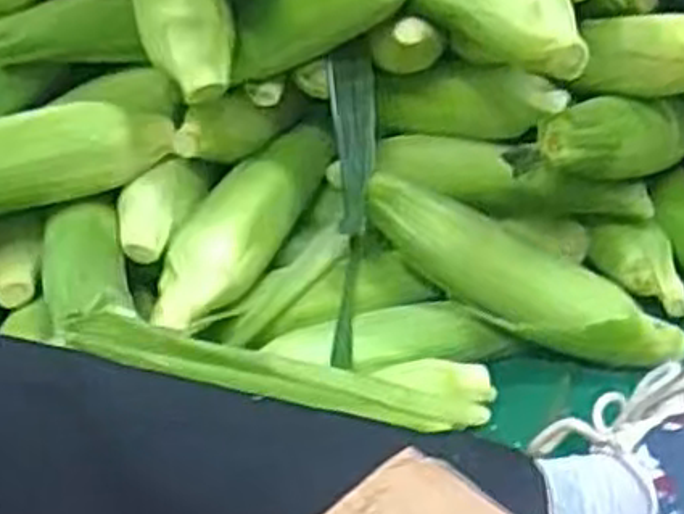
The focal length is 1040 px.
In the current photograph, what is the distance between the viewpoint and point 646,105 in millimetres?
714

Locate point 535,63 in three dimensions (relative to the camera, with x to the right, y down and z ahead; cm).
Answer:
(11.3, -11.2, 60.8)

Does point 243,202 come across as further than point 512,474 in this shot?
Yes

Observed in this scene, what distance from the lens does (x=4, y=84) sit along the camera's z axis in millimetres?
776

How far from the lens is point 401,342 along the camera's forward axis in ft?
2.334

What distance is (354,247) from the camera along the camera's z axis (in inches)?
29.39

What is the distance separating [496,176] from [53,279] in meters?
0.315

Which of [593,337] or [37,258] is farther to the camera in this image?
[37,258]

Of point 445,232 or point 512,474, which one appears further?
point 445,232

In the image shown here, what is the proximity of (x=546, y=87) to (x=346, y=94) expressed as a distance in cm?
13.9

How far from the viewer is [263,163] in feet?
2.539

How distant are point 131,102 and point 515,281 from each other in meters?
0.298

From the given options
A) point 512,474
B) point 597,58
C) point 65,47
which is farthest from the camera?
point 65,47

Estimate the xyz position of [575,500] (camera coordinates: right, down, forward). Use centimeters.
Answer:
(13.1, 13.7, 56.9)

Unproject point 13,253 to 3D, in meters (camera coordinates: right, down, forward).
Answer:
(-0.223, 0.000, 0.765)

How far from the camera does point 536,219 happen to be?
76.7 centimetres

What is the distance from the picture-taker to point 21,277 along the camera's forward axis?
744mm

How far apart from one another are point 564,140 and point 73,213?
1.070ft

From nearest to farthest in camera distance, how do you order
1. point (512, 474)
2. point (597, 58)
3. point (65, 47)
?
point (512, 474), point (597, 58), point (65, 47)

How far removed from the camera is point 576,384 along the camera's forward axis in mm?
735

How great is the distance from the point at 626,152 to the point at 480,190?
124 mm

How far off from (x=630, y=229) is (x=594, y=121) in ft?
0.395

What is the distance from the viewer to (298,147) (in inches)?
31.66
